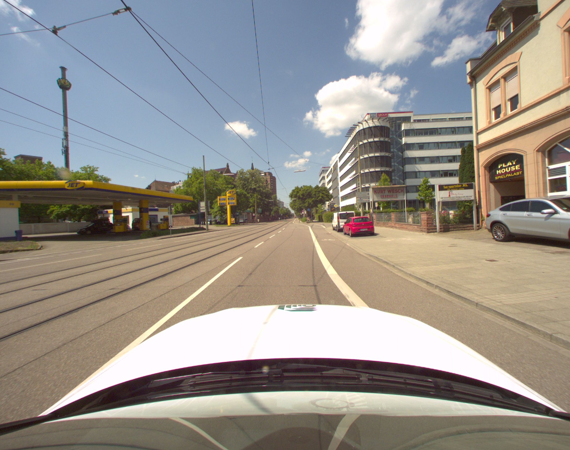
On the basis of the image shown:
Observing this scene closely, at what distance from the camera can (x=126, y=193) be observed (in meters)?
26.7

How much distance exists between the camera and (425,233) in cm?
1411

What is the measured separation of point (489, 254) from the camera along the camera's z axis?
6.88 meters

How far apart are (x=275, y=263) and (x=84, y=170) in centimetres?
7705

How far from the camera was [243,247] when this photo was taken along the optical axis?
12.6 meters

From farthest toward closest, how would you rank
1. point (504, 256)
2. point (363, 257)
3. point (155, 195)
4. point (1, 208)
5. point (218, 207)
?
point (218, 207) > point (155, 195) > point (1, 208) > point (363, 257) > point (504, 256)

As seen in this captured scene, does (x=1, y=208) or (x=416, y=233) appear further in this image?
(x=1, y=208)

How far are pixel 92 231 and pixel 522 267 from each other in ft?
141

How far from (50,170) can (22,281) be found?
7260cm

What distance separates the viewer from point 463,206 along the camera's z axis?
47.0 ft

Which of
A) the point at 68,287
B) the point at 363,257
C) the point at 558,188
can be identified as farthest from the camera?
the point at 558,188

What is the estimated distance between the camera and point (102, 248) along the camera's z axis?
667 inches

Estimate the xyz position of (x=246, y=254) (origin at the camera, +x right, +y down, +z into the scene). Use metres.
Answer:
(-1.56, 1.22, 9.82)

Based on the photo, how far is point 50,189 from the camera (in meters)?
22.3

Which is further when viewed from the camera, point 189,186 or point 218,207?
point 189,186

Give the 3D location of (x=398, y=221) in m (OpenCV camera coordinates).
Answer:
(9.44, -0.32, 19.08)

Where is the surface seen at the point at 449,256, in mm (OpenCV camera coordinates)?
(5185, 977, 7206)

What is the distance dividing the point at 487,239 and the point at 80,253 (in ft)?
70.6

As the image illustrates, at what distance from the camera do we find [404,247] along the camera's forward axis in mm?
9817

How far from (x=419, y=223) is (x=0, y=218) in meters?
34.5

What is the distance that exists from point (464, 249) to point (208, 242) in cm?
1443

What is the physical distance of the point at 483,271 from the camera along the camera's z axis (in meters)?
5.32

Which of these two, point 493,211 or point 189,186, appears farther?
point 189,186
